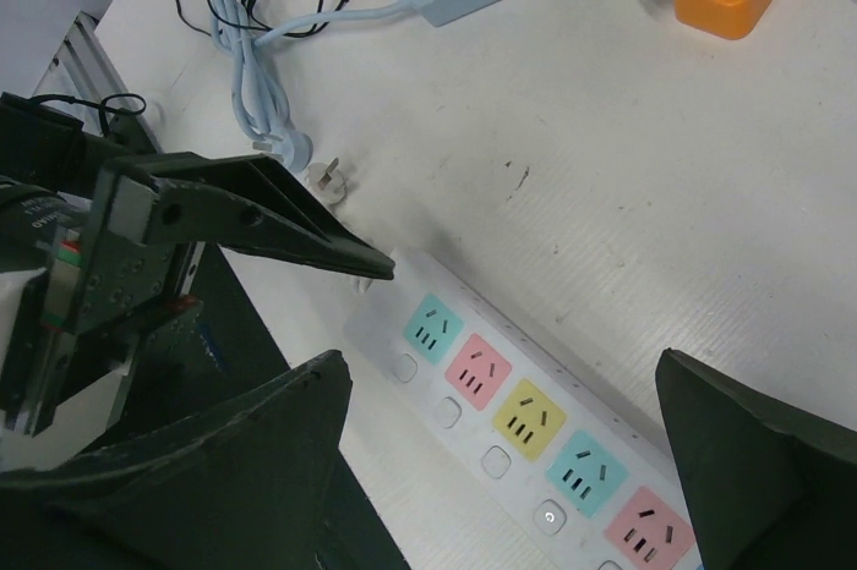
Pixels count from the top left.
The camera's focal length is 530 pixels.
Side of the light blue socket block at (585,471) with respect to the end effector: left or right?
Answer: Right
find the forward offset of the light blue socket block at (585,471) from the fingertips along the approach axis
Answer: Roughly 2.3 centimeters
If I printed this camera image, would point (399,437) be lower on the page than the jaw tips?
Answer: Yes
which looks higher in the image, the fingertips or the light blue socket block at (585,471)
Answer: The fingertips
